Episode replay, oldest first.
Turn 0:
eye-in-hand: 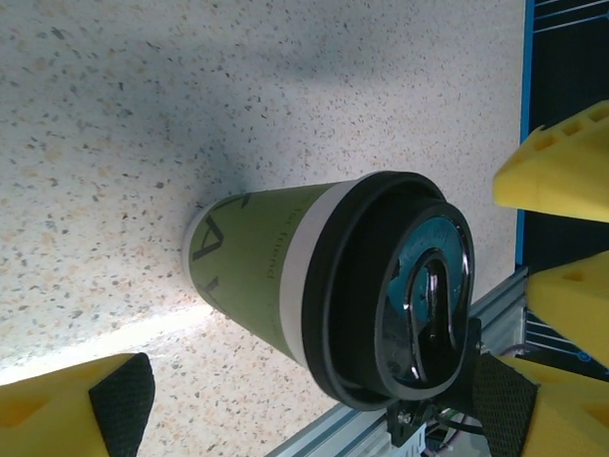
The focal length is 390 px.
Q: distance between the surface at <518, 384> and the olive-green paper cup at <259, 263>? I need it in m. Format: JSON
{"answer_m": 0.090}
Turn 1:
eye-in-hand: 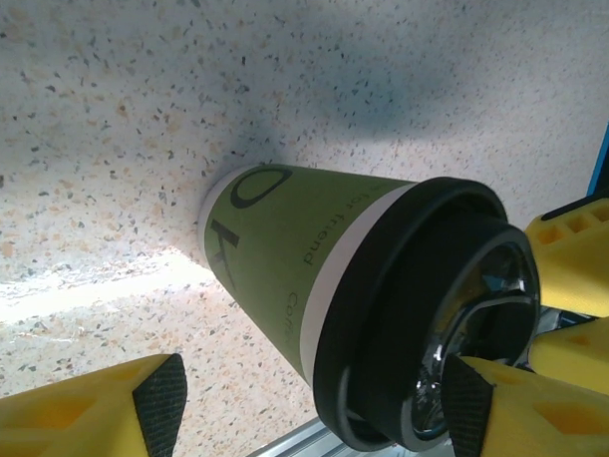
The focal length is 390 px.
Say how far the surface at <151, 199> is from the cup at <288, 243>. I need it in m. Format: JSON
{"answer_m": 0.076}
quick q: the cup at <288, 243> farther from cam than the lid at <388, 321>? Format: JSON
{"answer": true}
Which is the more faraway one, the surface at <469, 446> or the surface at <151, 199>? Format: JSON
{"answer": "surface at <151, 199>"}
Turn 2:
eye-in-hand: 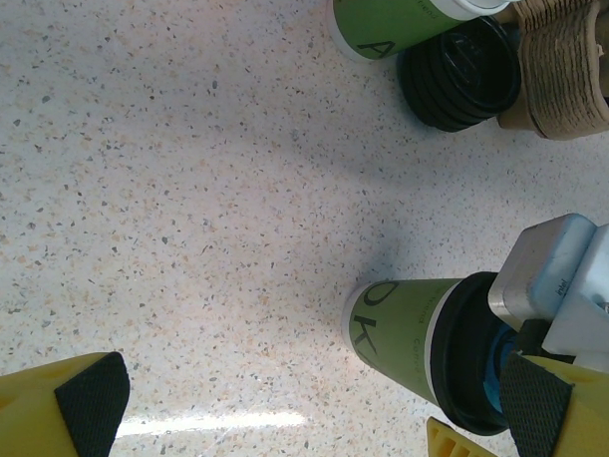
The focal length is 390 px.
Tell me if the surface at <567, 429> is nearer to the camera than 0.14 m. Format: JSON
{"answer": true}
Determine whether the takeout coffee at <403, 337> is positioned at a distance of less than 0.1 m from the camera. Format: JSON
{"answer": false}
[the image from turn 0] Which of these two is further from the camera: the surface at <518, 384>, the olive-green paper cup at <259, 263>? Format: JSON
{"answer": "olive-green paper cup at <259, 263>"}
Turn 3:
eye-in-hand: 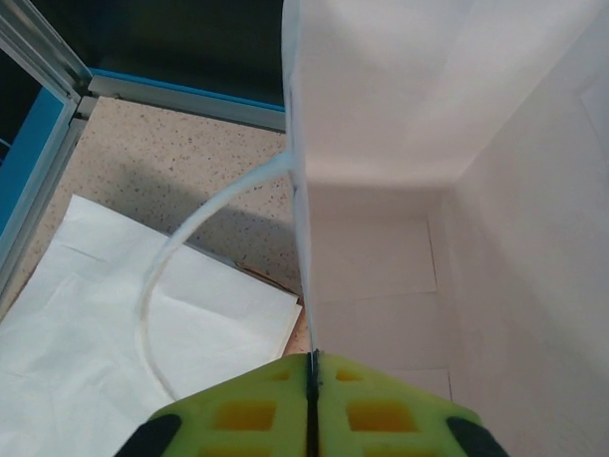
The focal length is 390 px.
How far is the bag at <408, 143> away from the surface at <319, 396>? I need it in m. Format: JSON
{"answer_m": 0.192}
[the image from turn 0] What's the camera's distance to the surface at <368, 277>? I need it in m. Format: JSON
{"answer_m": 0.116}
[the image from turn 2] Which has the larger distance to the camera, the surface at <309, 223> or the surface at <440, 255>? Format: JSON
{"answer": "surface at <440, 255>"}
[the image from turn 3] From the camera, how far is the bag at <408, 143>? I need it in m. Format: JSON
{"answer_m": 0.233}
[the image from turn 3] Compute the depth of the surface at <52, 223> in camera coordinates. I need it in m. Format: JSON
{"answer_m": 0.386}
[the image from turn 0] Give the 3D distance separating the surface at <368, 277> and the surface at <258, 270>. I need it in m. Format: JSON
{"answer_m": 0.043}
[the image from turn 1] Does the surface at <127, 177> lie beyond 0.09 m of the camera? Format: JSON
{"answer": true}
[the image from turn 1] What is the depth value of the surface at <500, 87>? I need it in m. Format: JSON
{"answer_m": 0.314}
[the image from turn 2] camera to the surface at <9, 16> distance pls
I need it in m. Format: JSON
{"answer_m": 0.201}
